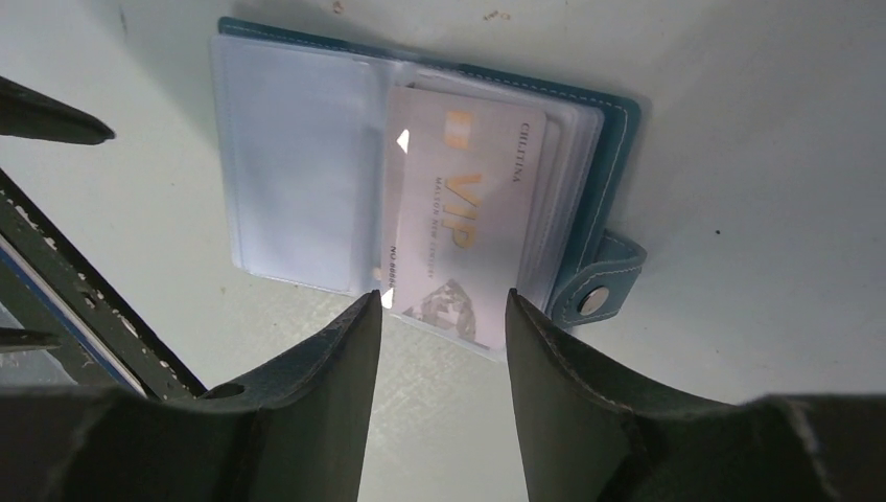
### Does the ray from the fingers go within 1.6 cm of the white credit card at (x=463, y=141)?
No.

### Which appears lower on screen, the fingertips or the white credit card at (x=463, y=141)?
The fingertips.

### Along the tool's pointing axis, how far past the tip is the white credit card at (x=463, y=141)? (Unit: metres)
Approximately 0.035 m.

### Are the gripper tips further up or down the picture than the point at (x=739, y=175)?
Down.

